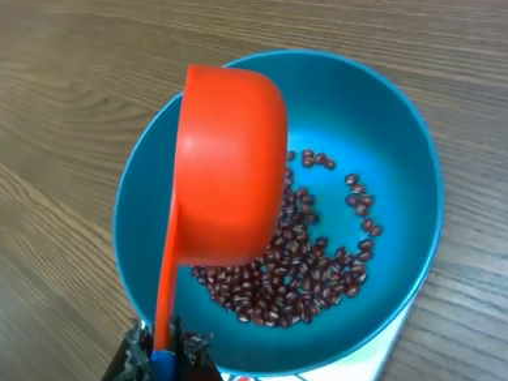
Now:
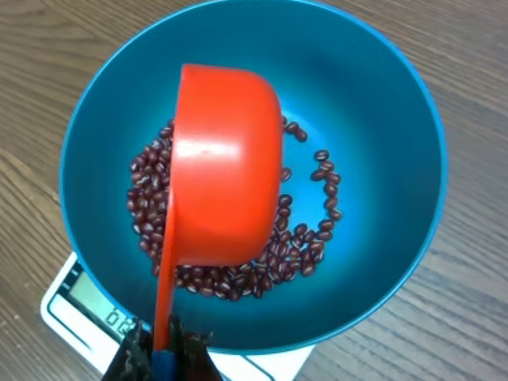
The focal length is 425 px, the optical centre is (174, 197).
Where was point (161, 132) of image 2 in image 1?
hidden
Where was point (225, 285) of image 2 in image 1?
[273, 314]
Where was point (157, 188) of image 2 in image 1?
hidden
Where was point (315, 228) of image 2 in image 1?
[354, 251]
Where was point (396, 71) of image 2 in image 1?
[384, 93]
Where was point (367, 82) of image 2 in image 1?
[368, 107]
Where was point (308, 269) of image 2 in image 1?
[353, 290]
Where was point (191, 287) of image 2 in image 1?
[242, 318]
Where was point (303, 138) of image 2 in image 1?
[331, 167]
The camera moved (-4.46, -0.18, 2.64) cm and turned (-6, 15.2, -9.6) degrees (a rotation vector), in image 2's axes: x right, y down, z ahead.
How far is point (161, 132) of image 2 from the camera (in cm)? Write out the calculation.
Match in image 1: hidden, so can't triangulate
Depth ≈ 25.8 cm
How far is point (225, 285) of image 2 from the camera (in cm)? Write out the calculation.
Match in image 1: (273, 314)
Lens distortion: small
Without the rotation = (273, 314) rotated by (6, -15.2, 9.6) degrees = (142, 270)
Disparity in x = 142 - 225 = -83 px
Pixels from centre = 142 - 174 = -32 px
Depth = (focal length * move right - pixels from centre * move ahead) / disparity = (425 * (-4.46) - (-32) * 2.64) / (-83) = (-1895.5 - (-84.48)) / (-83) = -1811.02 / (-83) = 21.8 cm
